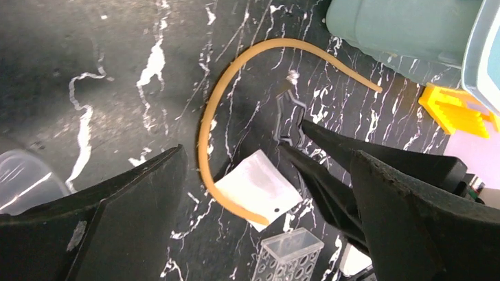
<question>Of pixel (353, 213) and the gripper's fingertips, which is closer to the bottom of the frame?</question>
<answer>pixel (353, 213)</answer>
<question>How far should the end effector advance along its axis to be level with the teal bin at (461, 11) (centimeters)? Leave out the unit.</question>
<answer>9.0</answer>
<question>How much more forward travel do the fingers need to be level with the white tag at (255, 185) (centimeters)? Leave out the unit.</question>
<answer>5.4</answer>
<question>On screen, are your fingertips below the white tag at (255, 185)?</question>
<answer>no</answer>
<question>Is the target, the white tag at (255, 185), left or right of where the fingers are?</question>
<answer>left</answer>
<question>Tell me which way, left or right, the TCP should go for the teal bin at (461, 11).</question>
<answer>right</answer>
